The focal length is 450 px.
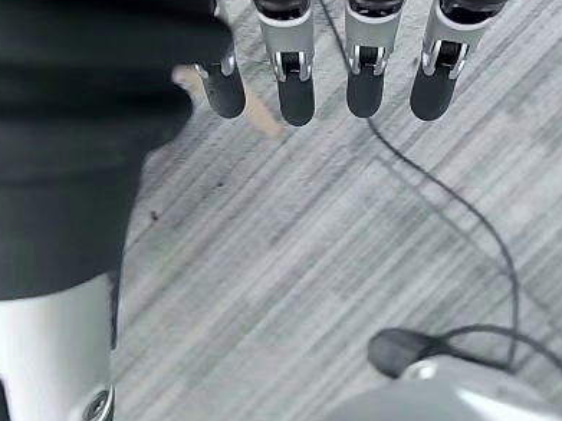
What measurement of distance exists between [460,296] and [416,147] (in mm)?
205

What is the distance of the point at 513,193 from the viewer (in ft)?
1.928

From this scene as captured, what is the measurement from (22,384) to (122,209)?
30mm

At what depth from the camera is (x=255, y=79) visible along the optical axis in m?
0.676

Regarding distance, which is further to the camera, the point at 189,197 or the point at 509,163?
the point at 189,197

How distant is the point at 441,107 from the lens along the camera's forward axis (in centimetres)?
17.7

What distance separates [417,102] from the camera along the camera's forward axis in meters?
0.179

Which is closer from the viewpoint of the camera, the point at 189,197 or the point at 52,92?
the point at 52,92

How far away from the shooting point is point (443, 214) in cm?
59.9

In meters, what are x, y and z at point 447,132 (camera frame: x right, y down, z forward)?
(0.222, -0.103, 0.612)

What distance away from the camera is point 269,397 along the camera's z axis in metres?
0.614

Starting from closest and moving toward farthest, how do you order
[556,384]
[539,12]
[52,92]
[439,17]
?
[52,92], [439,17], [556,384], [539,12]

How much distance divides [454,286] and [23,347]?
58.9cm

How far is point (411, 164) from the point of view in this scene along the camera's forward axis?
24.21 inches

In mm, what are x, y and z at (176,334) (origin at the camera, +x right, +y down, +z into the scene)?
(-152, 178, 648)

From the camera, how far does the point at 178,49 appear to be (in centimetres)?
6.4

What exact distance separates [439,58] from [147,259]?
0.590 meters

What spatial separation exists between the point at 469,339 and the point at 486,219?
15.6 cm

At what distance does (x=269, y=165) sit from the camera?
2.143 feet

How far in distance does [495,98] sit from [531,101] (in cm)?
4.4

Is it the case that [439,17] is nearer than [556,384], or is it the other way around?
[439,17]

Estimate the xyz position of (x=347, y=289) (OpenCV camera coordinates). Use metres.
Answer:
(0.088, 0.107, 0.611)

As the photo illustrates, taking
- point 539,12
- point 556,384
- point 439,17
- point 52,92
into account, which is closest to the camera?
point 52,92
